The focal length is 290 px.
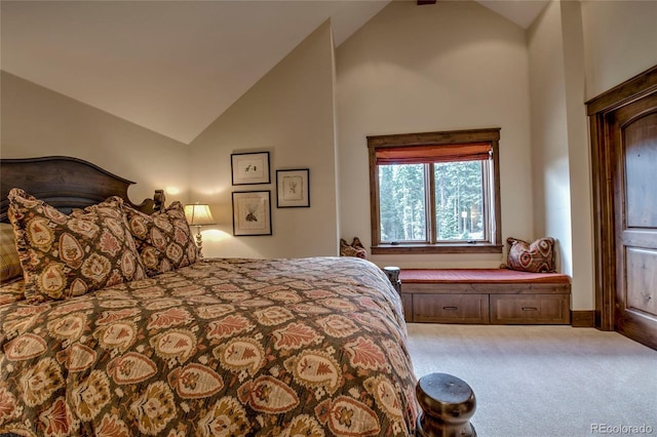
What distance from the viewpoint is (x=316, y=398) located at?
0.67 metres

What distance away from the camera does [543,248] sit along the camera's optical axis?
3098mm

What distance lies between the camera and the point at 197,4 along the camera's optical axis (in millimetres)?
2289

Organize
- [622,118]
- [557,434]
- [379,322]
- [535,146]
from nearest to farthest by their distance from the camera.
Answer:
[379,322]
[557,434]
[622,118]
[535,146]

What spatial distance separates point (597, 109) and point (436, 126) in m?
1.52

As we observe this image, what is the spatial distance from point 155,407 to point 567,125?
3.78 m

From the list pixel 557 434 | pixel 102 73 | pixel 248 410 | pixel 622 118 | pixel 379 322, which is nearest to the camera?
pixel 248 410

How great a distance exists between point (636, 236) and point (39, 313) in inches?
154

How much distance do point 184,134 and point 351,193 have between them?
6.95 ft

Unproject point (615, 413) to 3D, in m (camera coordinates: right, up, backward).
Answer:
(1.59, -1.09, -1.59)

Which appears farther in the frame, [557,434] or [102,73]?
[102,73]

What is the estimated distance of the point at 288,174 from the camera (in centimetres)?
317

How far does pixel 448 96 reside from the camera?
366 cm

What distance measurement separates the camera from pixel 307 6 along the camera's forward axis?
2.91m

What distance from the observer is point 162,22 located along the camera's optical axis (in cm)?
220

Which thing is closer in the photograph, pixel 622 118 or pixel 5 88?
pixel 5 88

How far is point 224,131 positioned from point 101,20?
1.48m

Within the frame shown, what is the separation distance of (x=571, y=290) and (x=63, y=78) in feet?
15.2

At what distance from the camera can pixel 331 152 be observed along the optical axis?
3105mm

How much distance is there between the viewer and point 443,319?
9.98ft

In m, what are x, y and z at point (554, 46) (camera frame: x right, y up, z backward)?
(2.37, 1.80, -2.99)

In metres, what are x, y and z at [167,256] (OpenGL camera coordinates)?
(-1.03, -0.25, -1.82)
